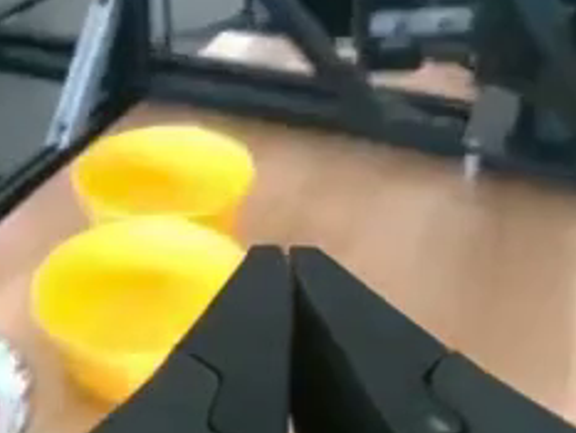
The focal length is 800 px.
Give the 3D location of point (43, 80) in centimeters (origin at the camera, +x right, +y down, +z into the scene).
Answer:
(-24.9, -13.8, 78.9)

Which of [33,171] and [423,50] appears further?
[33,171]

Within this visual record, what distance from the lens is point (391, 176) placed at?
666 millimetres

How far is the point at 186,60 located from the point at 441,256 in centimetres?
34.2

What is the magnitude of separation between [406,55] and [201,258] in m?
0.176

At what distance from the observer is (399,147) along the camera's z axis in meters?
0.706

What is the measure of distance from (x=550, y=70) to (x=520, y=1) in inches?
1.59

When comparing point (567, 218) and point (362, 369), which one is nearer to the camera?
point (362, 369)

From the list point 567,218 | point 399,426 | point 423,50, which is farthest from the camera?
point 567,218

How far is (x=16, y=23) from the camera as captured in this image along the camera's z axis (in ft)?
2.681

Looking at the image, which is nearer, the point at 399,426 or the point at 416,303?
the point at 399,426

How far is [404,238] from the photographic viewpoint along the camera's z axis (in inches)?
23.29

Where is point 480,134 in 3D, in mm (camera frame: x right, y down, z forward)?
(154, -67, 667)

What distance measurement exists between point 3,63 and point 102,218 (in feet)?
1.185

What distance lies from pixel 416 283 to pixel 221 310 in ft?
1.547

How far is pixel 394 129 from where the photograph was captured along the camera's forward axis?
2.292 ft

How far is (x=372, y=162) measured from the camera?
690 mm

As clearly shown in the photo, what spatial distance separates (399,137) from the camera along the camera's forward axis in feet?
2.294

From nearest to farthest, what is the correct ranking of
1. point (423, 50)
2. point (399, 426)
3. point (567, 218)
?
1. point (399, 426)
2. point (423, 50)
3. point (567, 218)

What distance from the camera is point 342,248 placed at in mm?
575

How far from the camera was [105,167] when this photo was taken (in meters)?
0.579

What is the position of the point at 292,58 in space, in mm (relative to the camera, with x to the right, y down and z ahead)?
(3, -157, 792)

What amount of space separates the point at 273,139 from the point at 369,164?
3.52 inches
